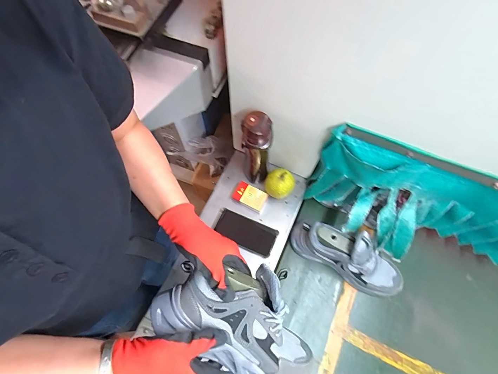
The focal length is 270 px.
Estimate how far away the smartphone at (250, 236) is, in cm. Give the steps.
Edges: (217, 220), (273, 245)
Real size across the line of sight: about 16.1 cm
Size in the image = sqrt((273 - 217)^2 + (245 - 220)^2) = 61 px
Distance from the camera = focal length * real size / size in the image = 270 * 16.1 / 61 = 71.3 cm
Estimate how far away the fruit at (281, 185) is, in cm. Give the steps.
Edges: (279, 167), (279, 199)
Real size across the line of sight: about 8.6 cm
Size in the image = 199 - 167 = 32 px
Distance from the camera = focal length * real size / size in the image = 270 * 8.6 / 32 = 72.6 cm
